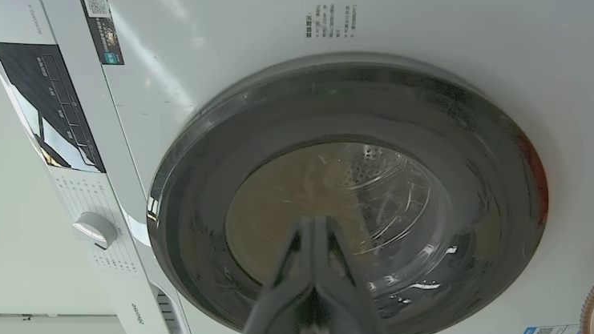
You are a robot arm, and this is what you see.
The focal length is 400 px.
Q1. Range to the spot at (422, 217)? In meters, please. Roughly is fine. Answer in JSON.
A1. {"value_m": 0.55}

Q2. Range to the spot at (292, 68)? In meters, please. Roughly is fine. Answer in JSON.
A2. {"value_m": 0.37}

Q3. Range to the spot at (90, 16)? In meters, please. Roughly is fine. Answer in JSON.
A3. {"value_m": 0.38}

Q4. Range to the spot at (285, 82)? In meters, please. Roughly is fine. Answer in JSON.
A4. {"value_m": 0.37}

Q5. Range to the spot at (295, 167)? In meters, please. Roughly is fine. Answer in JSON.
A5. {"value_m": 0.51}

